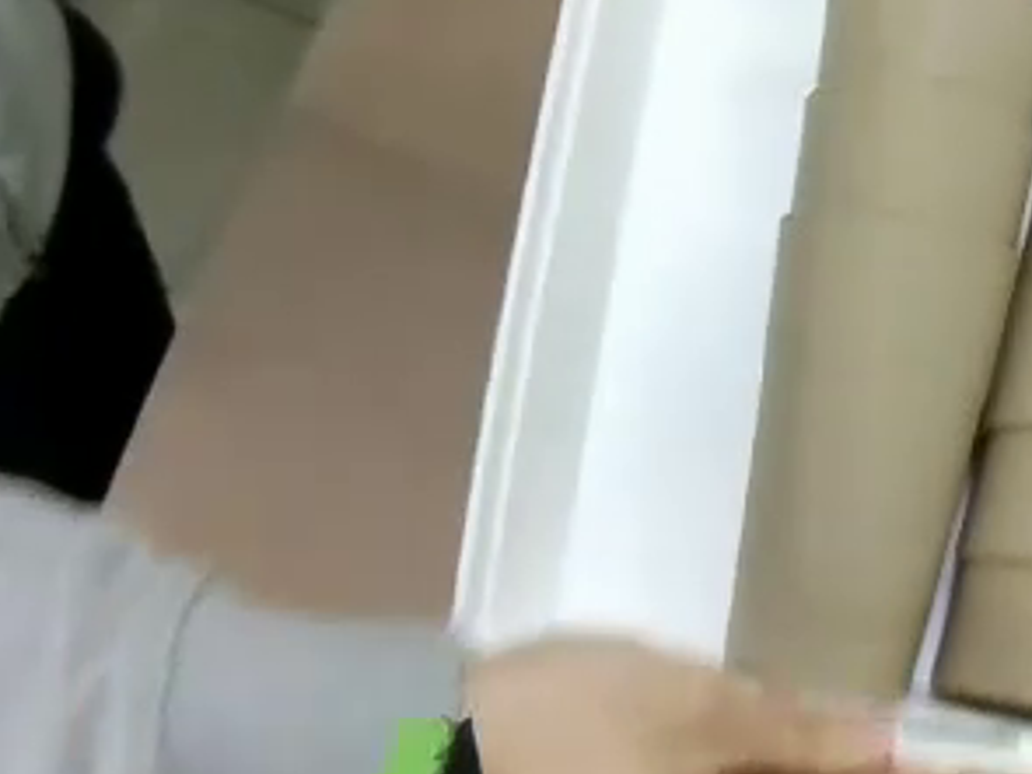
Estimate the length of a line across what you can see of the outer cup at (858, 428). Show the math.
Actual size ≈ 14.1 cm
Edges: (801, 689), (905, 220)
Size in the image = √((905 − 801)² + (689 − 220)²) = 480 px
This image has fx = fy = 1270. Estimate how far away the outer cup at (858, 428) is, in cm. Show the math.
Depth = focal length × actual size / size in the image = 1270 × 14.1 / 480 = 37.3 cm
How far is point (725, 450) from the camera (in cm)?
44.5
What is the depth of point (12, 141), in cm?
60.2
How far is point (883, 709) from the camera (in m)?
0.360
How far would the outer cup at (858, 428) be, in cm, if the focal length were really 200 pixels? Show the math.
Depth = focal length × actual size / size in the image = 200 × 14.1 / 480 = 5.9 cm
